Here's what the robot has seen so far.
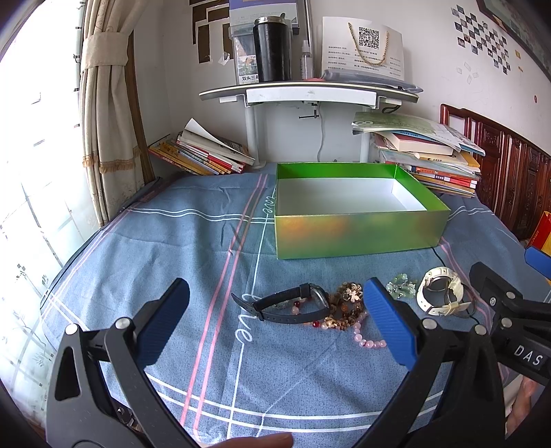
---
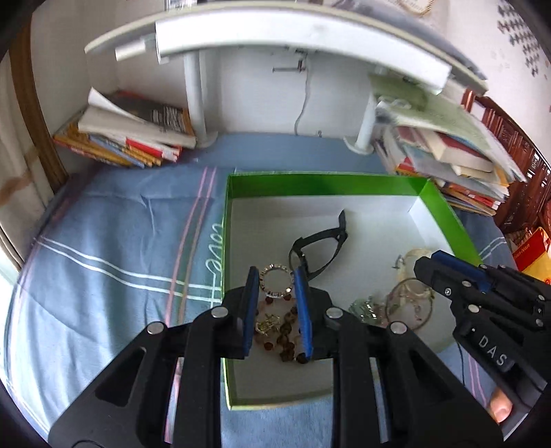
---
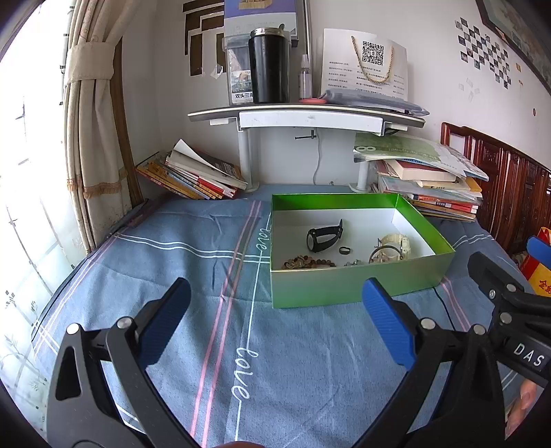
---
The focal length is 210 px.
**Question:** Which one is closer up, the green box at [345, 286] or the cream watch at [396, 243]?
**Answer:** the green box

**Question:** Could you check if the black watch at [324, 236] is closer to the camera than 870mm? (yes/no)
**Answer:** yes

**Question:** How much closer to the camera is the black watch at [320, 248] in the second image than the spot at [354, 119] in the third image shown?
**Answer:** 66mm

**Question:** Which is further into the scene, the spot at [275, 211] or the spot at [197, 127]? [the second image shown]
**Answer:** the spot at [197, 127]

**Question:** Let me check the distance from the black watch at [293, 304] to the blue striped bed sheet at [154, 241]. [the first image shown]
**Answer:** 276mm

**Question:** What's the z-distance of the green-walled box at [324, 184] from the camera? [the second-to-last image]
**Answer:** 235mm

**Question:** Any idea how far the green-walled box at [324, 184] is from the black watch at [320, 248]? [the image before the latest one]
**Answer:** 74mm

